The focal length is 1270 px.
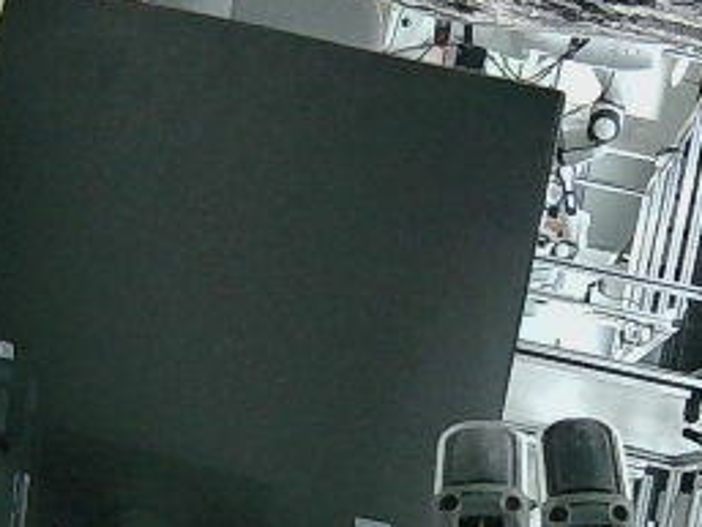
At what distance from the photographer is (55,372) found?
63.6 centimetres

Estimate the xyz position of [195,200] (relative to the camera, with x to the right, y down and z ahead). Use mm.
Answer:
(-72, -29, 609)

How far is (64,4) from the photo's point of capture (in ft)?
2.017

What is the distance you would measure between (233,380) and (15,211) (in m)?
0.132

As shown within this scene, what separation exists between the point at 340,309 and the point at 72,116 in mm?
155

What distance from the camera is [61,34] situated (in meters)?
0.616

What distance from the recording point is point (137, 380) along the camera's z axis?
625mm

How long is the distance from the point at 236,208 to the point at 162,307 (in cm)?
6.0

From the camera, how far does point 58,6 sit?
2.018 feet

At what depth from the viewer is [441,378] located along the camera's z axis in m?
0.586

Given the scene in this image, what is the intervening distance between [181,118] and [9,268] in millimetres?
114

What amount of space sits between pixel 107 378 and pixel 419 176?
0.182 metres

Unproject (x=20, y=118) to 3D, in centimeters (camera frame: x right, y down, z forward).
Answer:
(-15.4, -6.7, 62.6)

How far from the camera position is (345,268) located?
1.946 ft

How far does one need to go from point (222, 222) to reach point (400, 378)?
11.0 cm

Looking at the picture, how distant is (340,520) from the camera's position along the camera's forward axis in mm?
605

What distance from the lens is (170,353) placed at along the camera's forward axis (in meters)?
0.619

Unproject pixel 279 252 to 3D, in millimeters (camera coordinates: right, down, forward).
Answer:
(-32, -5, 601)
